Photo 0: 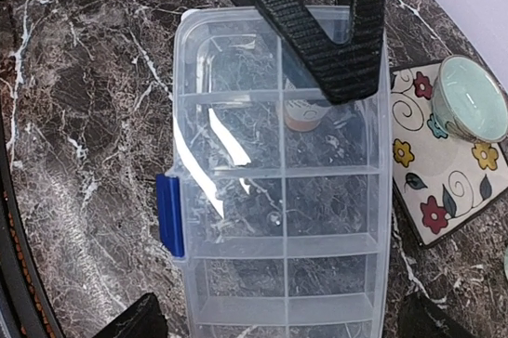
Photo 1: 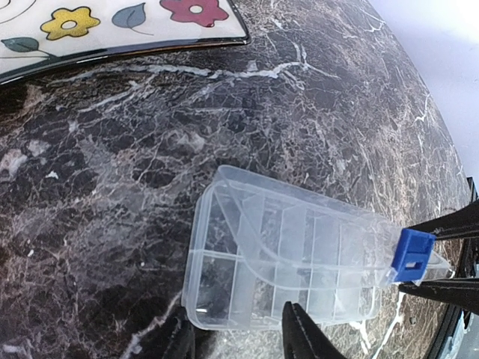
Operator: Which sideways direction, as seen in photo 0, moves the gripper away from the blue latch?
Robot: right
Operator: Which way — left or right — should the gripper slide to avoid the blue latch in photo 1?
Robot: left
